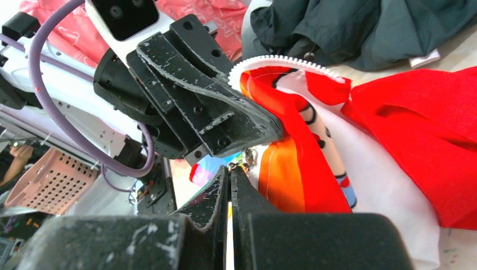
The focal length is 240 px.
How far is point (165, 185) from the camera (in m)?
0.583
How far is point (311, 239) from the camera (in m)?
0.031
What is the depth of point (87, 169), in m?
0.920
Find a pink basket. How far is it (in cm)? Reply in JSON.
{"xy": [47, 182], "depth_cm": 85.2}
